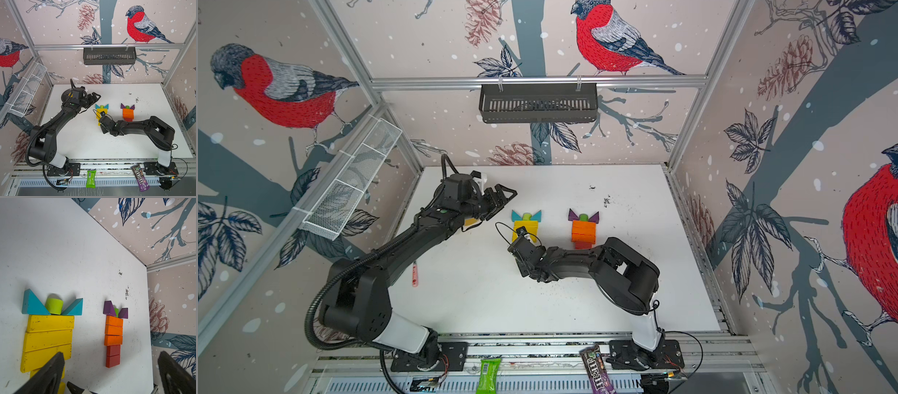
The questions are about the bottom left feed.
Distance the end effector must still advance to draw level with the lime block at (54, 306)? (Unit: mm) 136 millimetres
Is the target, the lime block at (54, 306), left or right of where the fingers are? Left
